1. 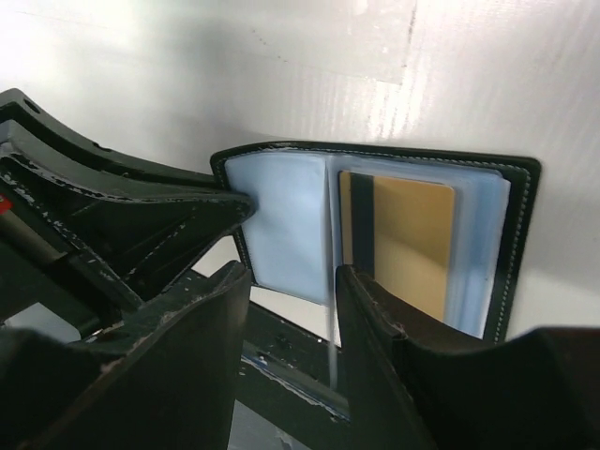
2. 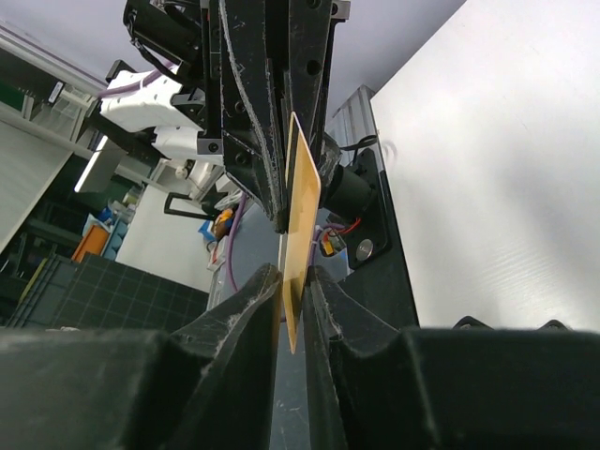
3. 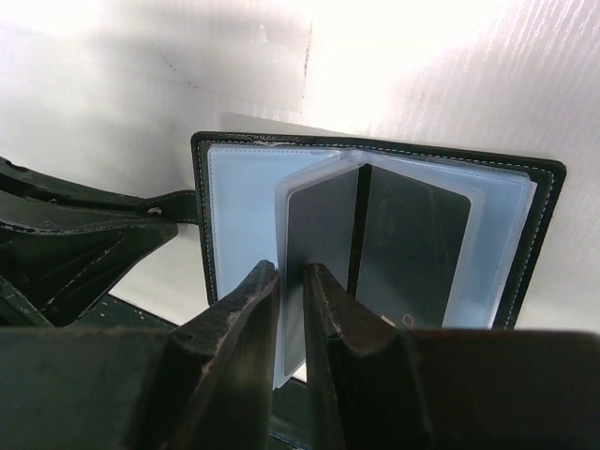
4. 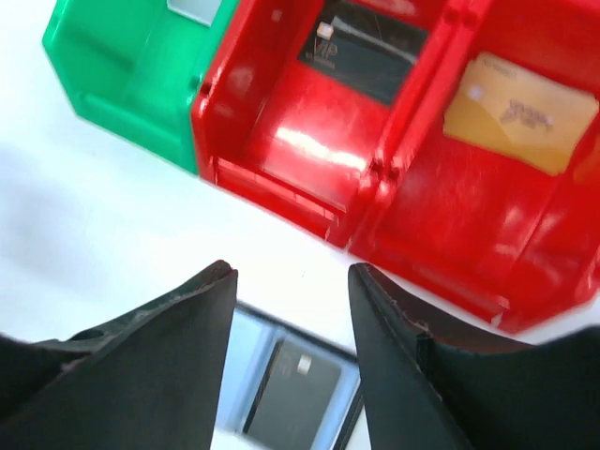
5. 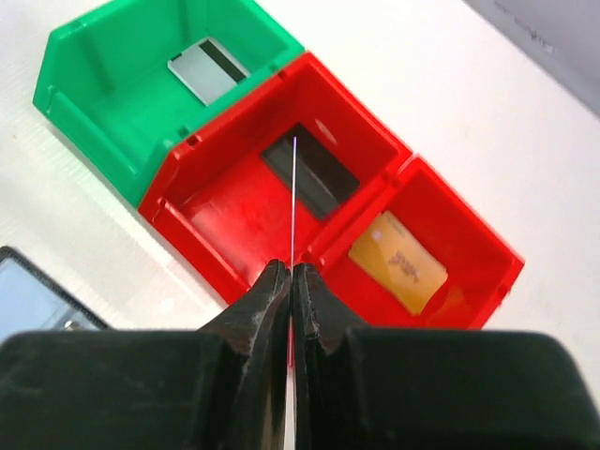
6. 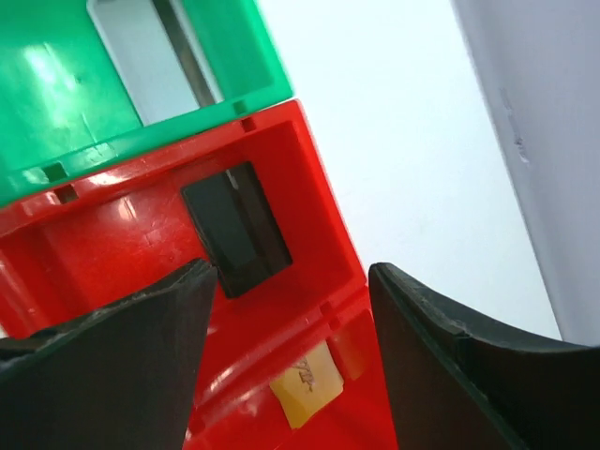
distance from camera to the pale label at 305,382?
About 11.4 inches.
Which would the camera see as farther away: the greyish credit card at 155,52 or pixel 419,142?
I think pixel 419,142.
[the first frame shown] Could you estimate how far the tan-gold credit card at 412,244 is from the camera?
Somewhere near 6.6 inches.
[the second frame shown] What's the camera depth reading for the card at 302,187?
It's about 4.8 inches away.
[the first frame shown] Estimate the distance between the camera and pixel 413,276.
Close to 6.9 inches.
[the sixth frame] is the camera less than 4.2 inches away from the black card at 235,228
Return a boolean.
False
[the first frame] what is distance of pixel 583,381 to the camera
Close to 1.2 inches.
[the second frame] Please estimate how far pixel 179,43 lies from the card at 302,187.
7.7 inches or so.
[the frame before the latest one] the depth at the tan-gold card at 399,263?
I'd say 13.3 inches.
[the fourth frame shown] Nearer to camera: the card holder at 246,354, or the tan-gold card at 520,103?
Looks like the tan-gold card.
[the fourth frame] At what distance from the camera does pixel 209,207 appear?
Roughly 12.1 inches from the viewpoint.
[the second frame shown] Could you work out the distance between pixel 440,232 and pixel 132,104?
It comes to 14.7 inches.
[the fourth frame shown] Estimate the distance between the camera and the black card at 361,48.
It's 10.8 inches away.
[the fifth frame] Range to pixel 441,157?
Looks like 15.2 inches.
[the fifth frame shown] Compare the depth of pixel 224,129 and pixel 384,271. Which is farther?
The farther one is pixel 384,271.
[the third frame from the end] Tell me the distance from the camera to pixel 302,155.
Roughly 11.3 inches from the viewpoint.
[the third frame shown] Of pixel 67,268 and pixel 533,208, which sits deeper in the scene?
Pixel 67,268 is the farther one.
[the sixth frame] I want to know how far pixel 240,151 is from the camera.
Estimated at 10.2 inches.
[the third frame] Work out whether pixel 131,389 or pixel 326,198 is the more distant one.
pixel 326,198
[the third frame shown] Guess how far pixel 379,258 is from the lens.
It's 6.9 inches away.
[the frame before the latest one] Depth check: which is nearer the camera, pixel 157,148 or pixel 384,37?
Pixel 157,148 is nearer the lens.
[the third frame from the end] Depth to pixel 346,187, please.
About 11.1 inches.
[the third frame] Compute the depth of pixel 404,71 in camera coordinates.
Close to 5.9 inches.
